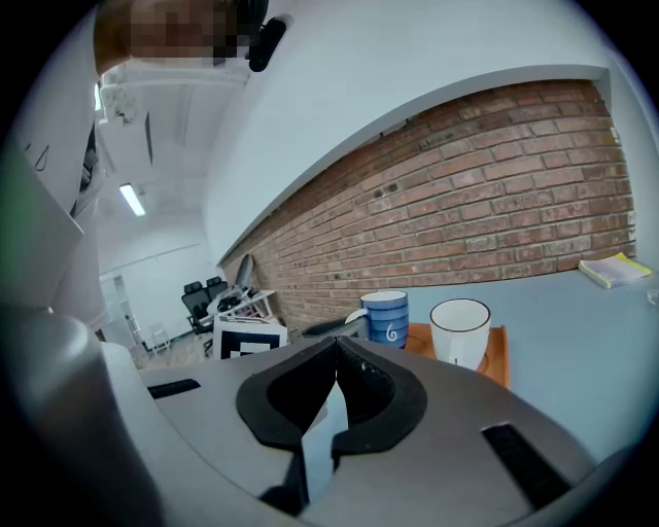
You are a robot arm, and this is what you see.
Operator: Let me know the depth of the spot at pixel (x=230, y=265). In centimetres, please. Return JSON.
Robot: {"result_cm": 266.0}
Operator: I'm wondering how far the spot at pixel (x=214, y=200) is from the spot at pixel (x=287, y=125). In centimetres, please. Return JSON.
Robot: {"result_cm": 214.9}
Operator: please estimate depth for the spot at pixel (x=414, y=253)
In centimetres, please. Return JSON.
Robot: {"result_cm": 60.3}
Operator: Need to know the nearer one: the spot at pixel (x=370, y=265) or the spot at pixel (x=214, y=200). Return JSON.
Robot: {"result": "spot at pixel (x=370, y=265)"}
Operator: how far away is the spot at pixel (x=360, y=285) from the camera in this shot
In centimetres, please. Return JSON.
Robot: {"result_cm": 82.6}
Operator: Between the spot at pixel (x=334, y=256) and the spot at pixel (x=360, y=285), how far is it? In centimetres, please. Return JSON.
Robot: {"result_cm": 22.4}
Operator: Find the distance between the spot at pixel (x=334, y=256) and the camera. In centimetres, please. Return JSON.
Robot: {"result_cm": 89.4}
